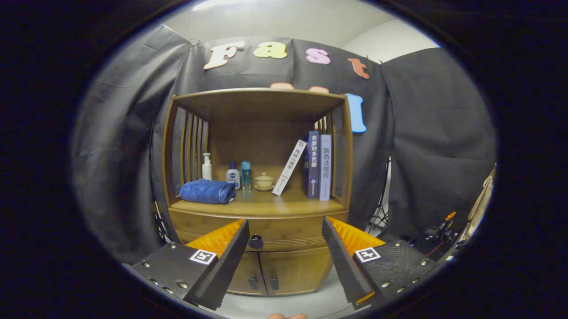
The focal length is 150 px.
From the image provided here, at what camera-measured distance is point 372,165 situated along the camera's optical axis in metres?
0.871

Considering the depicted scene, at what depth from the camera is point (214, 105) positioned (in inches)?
16.85

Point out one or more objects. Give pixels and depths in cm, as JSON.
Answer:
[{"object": "wooden cabinet", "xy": [257, 195], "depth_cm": 54.5}, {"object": "dark round knob", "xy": [256, 241], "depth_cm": 30.7}, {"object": "folded blue towel", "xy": [207, 191], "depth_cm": 39.0}]

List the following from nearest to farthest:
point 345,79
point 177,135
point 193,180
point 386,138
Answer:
point 193,180 → point 177,135 → point 345,79 → point 386,138

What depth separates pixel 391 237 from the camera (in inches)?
32.99

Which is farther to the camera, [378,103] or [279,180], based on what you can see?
[378,103]

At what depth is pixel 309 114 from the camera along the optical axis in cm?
56.8

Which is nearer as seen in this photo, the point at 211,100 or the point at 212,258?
the point at 212,258

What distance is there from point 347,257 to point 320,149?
1.416 feet

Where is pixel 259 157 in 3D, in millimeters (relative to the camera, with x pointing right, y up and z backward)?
(-136, 41, -697)

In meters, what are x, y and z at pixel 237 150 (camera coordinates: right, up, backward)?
(-0.248, 0.083, -0.678)

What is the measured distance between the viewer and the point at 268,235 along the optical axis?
0.347 meters

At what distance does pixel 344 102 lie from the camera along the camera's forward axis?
0.396 m

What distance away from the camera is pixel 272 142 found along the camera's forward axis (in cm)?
70.2

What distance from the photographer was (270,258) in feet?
1.145

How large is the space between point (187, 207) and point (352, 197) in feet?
2.982

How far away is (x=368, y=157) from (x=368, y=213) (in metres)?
0.545

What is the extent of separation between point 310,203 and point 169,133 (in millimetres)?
505
